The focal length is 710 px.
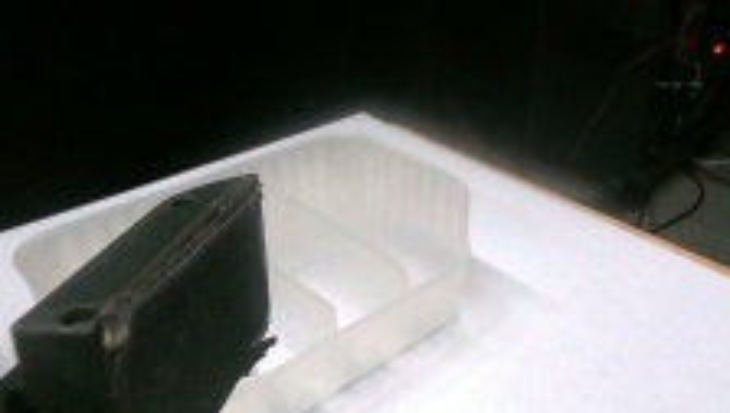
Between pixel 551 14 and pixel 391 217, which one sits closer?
pixel 391 217

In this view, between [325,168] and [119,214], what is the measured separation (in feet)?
0.472

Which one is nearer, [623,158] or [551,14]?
[551,14]

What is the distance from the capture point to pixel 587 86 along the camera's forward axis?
5.403 feet

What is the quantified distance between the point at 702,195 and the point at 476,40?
0.806m

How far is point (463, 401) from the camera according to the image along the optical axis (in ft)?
1.366

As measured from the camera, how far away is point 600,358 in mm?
438

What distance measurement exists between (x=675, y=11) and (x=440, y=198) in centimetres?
156.0

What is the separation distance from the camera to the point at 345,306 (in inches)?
18.98

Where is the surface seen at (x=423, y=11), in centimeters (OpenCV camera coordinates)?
(14.1, -45.3, 164.2)

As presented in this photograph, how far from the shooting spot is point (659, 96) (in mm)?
1809

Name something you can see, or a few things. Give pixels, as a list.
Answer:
- clear plastic tray [332,260]

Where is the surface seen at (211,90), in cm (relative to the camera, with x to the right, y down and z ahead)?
(-28.1, -22.0, 139.8)

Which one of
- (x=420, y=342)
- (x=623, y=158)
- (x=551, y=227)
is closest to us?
(x=420, y=342)

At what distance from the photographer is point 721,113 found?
2074 mm

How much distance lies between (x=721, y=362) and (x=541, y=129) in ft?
4.339

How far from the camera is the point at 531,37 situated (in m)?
1.581

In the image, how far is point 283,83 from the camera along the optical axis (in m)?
1.511
